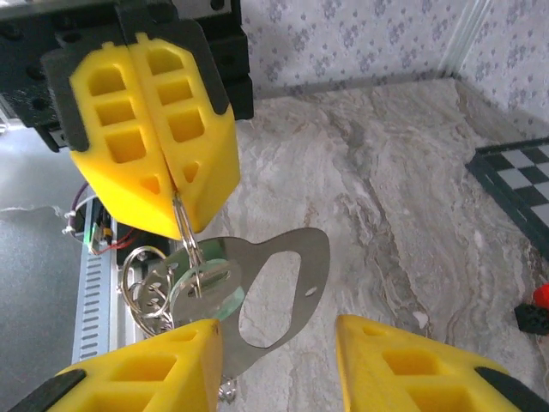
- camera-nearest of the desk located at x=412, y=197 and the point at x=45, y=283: point at x=45, y=283
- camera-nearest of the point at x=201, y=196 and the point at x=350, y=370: point at x=350, y=370
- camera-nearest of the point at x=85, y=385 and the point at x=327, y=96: point at x=85, y=385
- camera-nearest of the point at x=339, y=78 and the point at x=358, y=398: point at x=358, y=398
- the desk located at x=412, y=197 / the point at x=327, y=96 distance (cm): 31.7
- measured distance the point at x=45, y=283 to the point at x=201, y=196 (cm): 45.3
